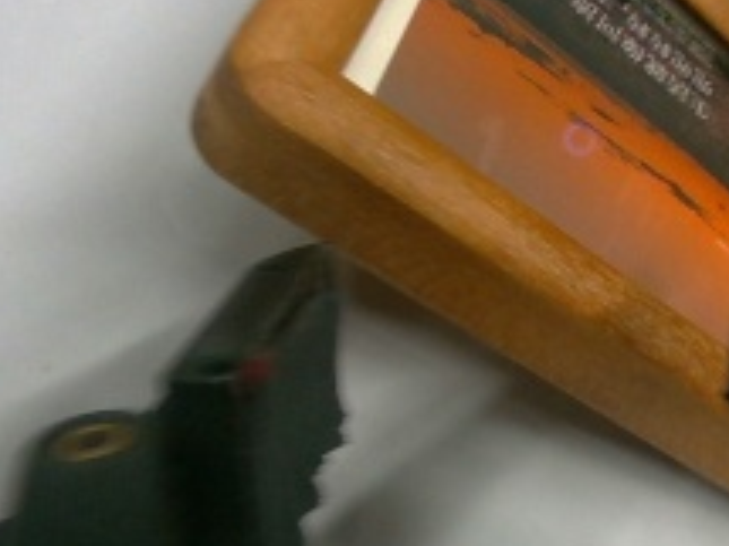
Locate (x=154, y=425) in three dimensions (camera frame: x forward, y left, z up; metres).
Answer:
(0.071, 0.019, -0.014)

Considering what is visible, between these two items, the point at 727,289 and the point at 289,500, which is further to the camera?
the point at 727,289

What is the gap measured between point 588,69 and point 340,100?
0.076 meters

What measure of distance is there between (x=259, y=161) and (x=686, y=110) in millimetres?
114

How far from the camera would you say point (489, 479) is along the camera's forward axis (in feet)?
0.464

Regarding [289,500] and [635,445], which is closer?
[289,500]

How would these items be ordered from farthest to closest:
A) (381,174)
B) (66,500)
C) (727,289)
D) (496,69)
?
1. (727,289)
2. (496,69)
3. (381,174)
4. (66,500)

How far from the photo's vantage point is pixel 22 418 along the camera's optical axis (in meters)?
0.129

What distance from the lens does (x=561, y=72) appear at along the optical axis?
0.135 m

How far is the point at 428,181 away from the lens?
0.293 feet

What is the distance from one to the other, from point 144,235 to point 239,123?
7.1 centimetres

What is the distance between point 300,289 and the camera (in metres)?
0.087

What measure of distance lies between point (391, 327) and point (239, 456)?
85 millimetres

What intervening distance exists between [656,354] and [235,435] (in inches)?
2.35

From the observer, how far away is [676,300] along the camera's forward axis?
128mm

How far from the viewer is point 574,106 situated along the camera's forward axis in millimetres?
133

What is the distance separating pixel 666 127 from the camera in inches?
6.05

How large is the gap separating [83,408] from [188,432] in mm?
68

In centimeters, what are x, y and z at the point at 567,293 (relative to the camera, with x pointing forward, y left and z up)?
(9.4, -2.7, -0.3)

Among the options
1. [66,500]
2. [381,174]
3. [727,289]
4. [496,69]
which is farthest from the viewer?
[727,289]

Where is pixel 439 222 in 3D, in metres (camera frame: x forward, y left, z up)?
(0.089, -0.009, 0.006)

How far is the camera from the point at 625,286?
9.9 centimetres
